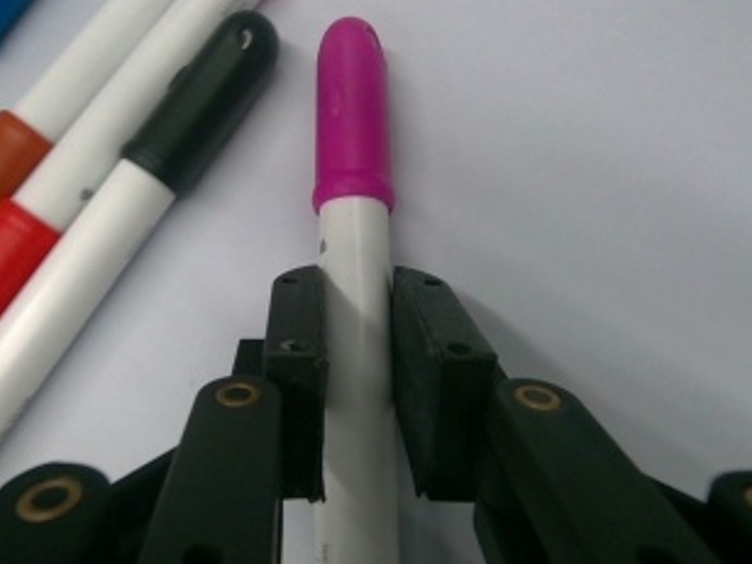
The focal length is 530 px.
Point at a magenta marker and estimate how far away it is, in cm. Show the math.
Location: (355, 189)
Edges: (326, 290), (390, 290)
Span in pixels = 390 - 326 = 64 px
Physical span ≈ 1.1 cm
Distance = focal length * physical span / span in pixels = 530 * 1.1 / 64 = 9.1 cm
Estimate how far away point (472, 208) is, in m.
0.119
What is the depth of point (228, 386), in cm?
6.9
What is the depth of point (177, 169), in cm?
11.9
